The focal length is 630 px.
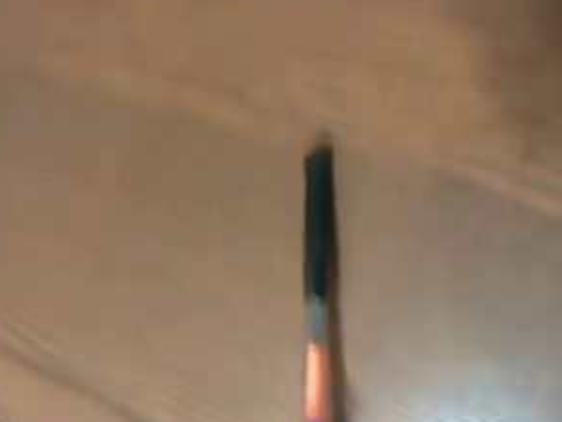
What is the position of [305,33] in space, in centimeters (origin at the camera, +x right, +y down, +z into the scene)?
(1.5, -10.3, 37.1)

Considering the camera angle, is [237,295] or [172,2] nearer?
[237,295]

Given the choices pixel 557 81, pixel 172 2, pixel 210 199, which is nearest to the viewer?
pixel 557 81

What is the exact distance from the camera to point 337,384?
1.117ft

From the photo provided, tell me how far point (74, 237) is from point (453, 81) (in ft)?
0.858

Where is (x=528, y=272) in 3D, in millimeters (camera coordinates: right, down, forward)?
(125, 31, 301)

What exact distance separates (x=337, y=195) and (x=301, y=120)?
0.050 meters

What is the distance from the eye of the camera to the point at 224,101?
0.391 meters

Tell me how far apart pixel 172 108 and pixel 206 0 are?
70mm

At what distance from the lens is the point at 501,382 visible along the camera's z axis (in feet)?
0.990

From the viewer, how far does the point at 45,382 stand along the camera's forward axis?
0.430 metres

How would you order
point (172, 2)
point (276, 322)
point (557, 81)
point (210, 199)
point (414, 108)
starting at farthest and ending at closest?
1. point (172, 2)
2. point (210, 199)
3. point (276, 322)
4. point (414, 108)
5. point (557, 81)

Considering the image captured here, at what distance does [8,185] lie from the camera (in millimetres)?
460

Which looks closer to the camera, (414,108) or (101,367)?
(414,108)

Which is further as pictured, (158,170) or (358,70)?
(158,170)

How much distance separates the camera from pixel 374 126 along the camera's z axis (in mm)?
346

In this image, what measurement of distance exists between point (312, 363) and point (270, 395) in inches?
2.01

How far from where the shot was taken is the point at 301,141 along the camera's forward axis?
0.365 meters

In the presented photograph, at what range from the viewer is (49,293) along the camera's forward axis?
43.6 centimetres

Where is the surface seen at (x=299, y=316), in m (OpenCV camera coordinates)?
(0.011, 0.060, 0.355)

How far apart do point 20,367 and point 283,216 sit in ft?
0.703

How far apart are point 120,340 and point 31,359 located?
7.2cm

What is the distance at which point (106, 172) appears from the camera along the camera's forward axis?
16.71 inches
